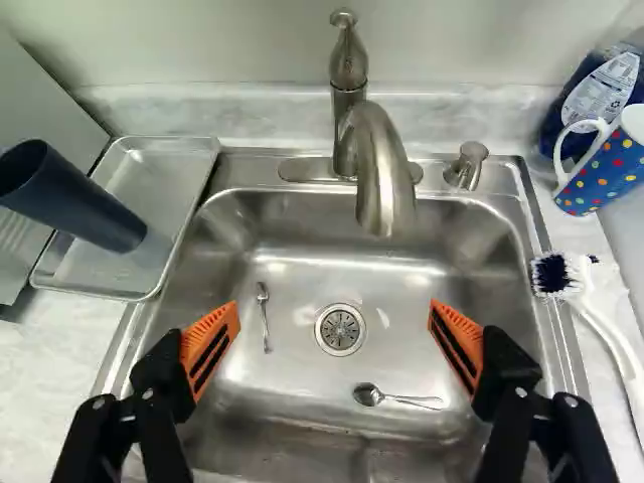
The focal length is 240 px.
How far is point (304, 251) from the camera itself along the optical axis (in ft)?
1.915

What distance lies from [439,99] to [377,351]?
0.484 meters

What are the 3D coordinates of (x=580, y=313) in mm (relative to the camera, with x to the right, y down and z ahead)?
(348, 85, 326)

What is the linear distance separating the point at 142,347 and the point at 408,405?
463 millimetres

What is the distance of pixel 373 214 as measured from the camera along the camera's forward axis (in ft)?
0.640

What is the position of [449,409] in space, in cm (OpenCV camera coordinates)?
(22.0, 29.3, 44.5)

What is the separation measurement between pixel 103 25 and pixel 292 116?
311 millimetres

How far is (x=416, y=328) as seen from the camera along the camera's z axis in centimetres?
52.1

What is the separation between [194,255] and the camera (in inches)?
17.32

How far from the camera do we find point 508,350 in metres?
0.112

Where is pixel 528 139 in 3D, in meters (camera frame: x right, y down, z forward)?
(0.352, -0.202, 0.419)

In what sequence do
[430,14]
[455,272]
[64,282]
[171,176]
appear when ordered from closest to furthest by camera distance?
[430,14]
[64,282]
[171,176]
[455,272]

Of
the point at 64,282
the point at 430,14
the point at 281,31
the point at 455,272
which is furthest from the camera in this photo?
the point at 455,272

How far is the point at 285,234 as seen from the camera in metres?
0.555

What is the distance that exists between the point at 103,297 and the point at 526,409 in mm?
506

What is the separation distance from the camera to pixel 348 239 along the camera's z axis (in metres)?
0.546

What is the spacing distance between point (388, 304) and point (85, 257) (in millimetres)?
583

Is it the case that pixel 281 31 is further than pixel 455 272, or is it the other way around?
pixel 455 272

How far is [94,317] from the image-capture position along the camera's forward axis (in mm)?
369

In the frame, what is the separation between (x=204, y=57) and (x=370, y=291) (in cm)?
53.8

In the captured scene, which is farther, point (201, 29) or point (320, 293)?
point (320, 293)

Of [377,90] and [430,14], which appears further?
[377,90]

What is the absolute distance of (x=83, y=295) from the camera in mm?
367
